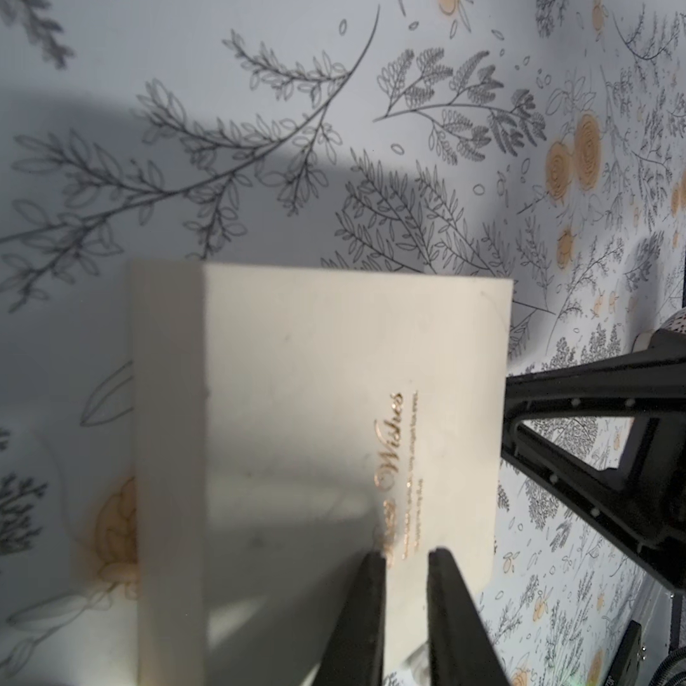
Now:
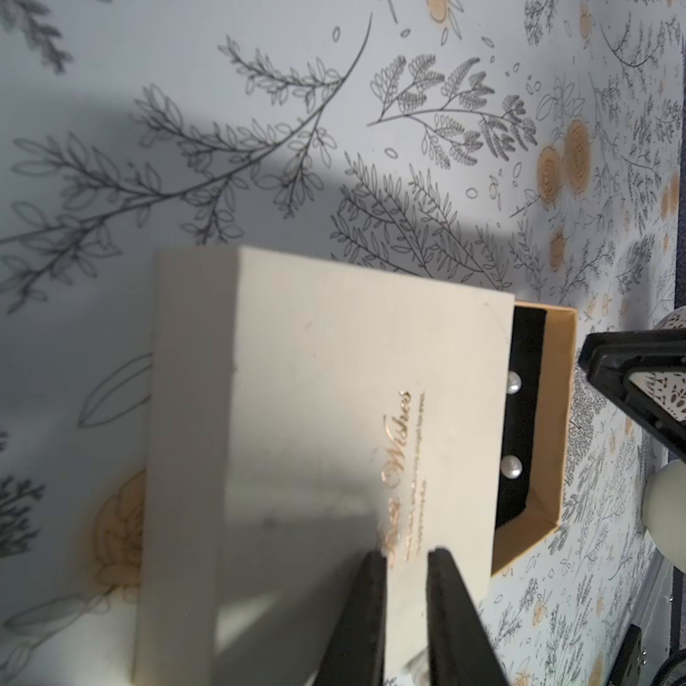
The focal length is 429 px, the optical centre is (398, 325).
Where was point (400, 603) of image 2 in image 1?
[400, 604]
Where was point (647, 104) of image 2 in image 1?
[659, 98]
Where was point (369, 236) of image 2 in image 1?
[375, 233]
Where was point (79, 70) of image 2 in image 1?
[80, 66]
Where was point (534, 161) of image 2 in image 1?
[543, 157]
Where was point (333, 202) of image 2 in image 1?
[338, 199]
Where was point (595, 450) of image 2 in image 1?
[599, 448]
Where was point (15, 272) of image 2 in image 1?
[17, 271]
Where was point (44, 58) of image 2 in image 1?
[45, 53]
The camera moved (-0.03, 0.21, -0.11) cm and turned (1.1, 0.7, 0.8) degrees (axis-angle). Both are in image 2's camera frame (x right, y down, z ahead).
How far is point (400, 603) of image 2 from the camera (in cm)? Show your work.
Same point in image 1: (400, 604)
Lens distortion: small, but non-square pixels can throw off triangulation
Depth ≈ 10.2 cm
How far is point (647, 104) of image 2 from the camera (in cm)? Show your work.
Same point in image 1: (659, 98)
Lens distortion: small, but non-square pixels can throw off triangulation
Depth ≈ 34.3 cm
